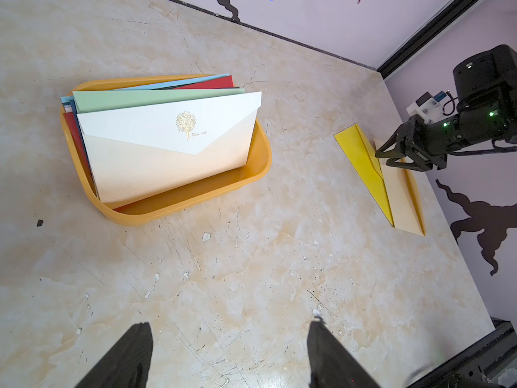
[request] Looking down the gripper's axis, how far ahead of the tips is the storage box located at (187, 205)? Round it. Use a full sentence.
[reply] Along the tool axis, the storage box located at (187, 205) sits beyond the tool tip by 18 cm.
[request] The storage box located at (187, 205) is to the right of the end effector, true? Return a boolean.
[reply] False
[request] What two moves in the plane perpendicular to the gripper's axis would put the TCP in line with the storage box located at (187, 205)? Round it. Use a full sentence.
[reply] To center the storage box located at (187, 205) on the tool axis, the gripper moves 4 cm to the left and 4 cm down.
